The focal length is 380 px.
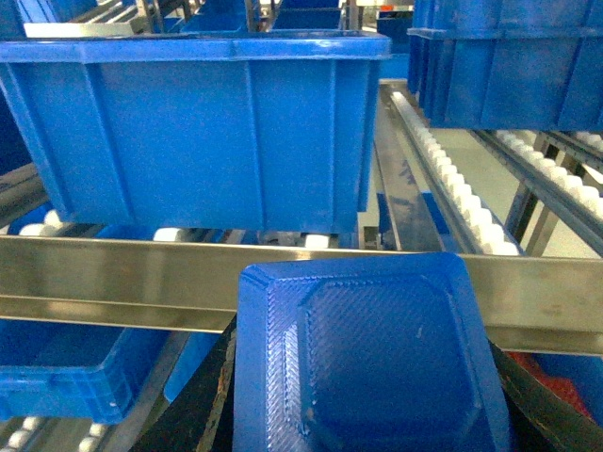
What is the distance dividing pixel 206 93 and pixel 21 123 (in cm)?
17.7

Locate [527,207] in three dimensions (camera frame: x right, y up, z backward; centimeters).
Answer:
(65.4, 8.4, -115.1)

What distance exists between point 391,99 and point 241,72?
0.79 metres

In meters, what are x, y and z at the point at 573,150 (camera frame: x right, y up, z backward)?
(0.486, 0.158, -0.704)

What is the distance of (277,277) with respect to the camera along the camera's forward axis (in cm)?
6.9

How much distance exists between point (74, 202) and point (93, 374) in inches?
17.58

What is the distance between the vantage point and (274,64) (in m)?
0.29

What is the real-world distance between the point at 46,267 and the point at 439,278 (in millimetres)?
363

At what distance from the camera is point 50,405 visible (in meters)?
0.74

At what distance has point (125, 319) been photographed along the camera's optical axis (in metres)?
0.35

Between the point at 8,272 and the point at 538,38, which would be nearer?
the point at 8,272

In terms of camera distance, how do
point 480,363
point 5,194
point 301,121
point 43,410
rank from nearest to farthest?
point 480,363
point 301,121
point 5,194
point 43,410

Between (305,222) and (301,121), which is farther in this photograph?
(305,222)

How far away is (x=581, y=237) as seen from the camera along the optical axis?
0.43 meters

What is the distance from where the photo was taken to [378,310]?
0.07 m

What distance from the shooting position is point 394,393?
0.06 m

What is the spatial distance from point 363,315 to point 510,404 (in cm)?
2.9

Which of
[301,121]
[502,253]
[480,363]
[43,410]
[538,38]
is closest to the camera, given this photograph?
[480,363]

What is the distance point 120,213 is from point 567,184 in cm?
53.9

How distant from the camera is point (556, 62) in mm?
648

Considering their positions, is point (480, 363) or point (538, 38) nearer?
point (480, 363)

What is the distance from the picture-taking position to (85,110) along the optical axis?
0.33 meters

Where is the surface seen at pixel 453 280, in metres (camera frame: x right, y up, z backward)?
(0.026, -0.008, -0.069)
